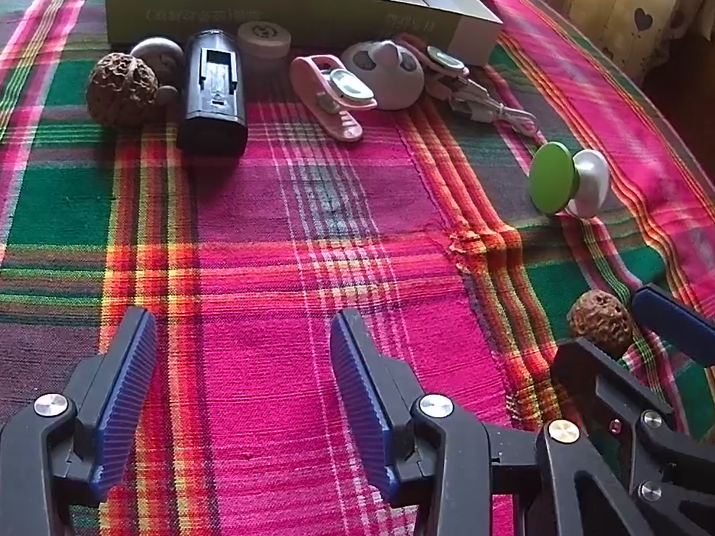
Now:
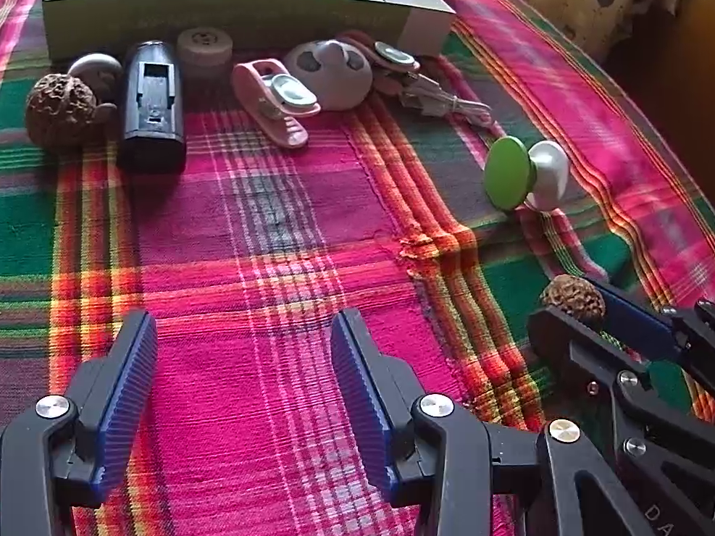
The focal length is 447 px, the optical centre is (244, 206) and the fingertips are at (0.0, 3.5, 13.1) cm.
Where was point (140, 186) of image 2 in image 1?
[199, 167]
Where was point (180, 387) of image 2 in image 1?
[233, 362]
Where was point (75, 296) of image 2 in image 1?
[130, 268]
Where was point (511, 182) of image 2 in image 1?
[555, 187]
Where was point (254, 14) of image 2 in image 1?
[311, 12]
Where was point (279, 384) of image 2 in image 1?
[331, 365]
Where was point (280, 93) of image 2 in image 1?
[339, 86]
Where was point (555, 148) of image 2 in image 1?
[598, 156]
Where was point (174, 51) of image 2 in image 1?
[234, 41]
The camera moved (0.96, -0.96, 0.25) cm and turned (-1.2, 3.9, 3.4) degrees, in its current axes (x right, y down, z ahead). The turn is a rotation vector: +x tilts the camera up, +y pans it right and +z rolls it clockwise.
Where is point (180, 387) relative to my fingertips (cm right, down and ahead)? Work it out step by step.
Match in image 1: (233, 362)
Lens distortion: too large to triangulate
Estimated depth ≈ 12.0 cm
Right of the camera ≈ -1.8 cm
Down from the camera ≈ 5.2 cm
Offset = (right, down, depth) - fingertips = (-1.8, 5.2, 12.0) - (0.0, 3.5, 13.1) = (-1.8, 1.7, -1.1) cm
Between the fingers? maybe
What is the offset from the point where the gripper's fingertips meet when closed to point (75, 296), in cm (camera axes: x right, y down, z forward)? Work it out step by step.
Match in image 1: (130, 268)
Lens distortion: too large to triangulate
Estimated depth ≈ 13.5 cm
Right of the camera ≈ -5.4 cm
Down from the camera ≈ 2.9 cm
Offset = (right, down, depth) - fingertips = (-5.4, 2.9, 13.5) - (0.0, 3.5, 13.1) = (-5.4, -0.6, 0.4) cm
Between the fingers? no
